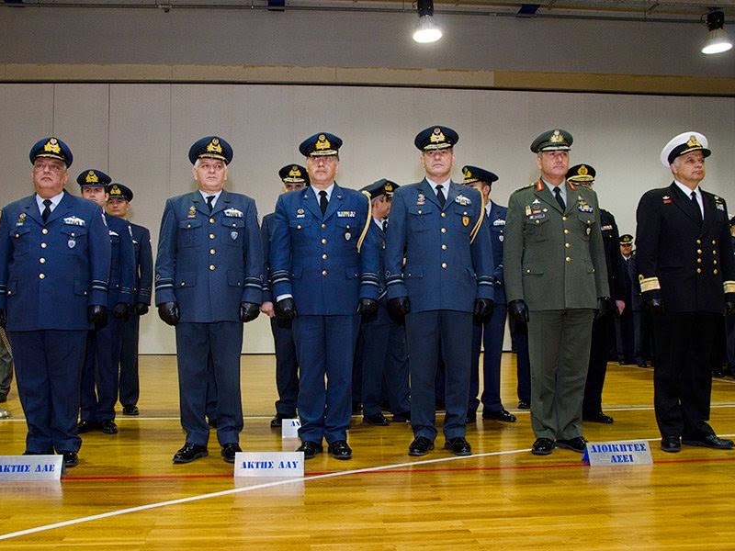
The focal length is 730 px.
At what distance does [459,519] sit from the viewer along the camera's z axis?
9.96ft

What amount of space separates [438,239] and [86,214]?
2.06 meters

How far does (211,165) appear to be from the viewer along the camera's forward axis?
4.27 meters

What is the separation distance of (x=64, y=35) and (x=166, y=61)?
1.73 m

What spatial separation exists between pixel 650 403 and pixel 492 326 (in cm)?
181

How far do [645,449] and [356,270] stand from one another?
1927mm

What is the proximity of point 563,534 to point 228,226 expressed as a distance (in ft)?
8.02

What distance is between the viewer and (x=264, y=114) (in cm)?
1256

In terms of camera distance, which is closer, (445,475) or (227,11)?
(445,475)

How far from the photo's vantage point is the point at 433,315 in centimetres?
428

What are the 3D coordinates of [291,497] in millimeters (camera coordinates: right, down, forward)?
(-356, 1041, 3397)

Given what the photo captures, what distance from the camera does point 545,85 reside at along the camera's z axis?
13.0m

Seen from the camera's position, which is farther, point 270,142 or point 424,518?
point 270,142

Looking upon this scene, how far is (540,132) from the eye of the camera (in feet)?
42.4

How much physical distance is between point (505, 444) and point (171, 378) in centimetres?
537

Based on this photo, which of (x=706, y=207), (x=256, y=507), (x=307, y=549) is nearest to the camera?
(x=307, y=549)

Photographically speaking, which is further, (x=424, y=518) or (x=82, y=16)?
(x=82, y=16)

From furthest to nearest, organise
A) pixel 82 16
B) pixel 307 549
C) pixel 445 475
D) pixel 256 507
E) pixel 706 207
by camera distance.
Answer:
pixel 82 16 > pixel 706 207 > pixel 445 475 > pixel 256 507 > pixel 307 549

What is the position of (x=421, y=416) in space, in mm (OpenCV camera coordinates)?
(319, 838, 4319)

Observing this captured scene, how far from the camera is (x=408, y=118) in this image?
12.8 m

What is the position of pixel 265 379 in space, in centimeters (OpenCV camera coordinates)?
(-123, 126, 876)

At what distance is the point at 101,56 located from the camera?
12257 millimetres

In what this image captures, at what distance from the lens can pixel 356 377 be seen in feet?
19.9
